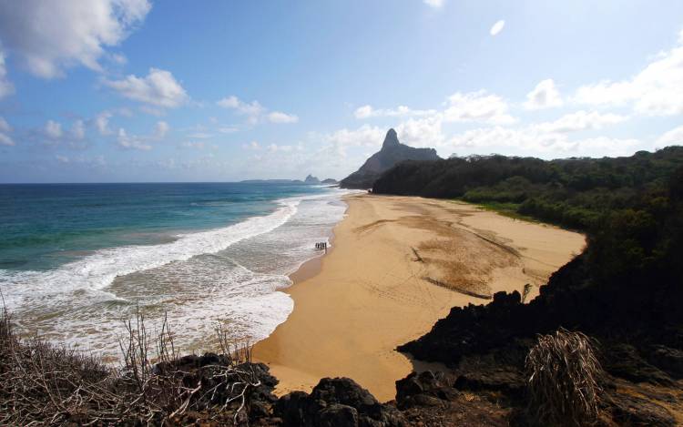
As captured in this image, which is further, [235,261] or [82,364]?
[235,261]

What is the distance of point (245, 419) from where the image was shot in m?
4.18

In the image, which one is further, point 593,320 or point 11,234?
point 11,234

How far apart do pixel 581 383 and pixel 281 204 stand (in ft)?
173

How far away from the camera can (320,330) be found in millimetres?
9312

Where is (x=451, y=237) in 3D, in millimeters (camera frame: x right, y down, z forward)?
(6854, 1479, 20703)

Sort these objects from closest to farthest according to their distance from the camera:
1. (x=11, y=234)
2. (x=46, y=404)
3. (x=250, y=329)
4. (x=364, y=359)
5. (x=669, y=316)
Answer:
(x=46, y=404) → (x=669, y=316) → (x=364, y=359) → (x=250, y=329) → (x=11, y=234)

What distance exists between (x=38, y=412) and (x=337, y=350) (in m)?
5.57

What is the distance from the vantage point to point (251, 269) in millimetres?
15227

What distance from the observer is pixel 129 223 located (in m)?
30.9

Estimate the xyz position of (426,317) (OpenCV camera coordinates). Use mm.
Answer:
(2513, 3064, 9781)

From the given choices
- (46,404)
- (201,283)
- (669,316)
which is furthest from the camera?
(201,283)

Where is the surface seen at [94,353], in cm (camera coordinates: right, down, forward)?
(-584, 331, 783)

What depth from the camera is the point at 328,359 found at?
7.83 meters

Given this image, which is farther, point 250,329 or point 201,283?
point 201,283

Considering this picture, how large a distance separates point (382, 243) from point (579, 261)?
40.4 ft

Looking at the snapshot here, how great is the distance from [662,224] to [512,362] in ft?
14.7

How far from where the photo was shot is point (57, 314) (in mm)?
10156

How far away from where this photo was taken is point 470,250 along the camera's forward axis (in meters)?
17.2

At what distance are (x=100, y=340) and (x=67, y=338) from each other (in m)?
0.97

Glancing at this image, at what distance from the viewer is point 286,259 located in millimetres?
16953

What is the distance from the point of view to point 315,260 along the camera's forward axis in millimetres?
16750

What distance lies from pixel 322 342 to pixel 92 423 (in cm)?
541
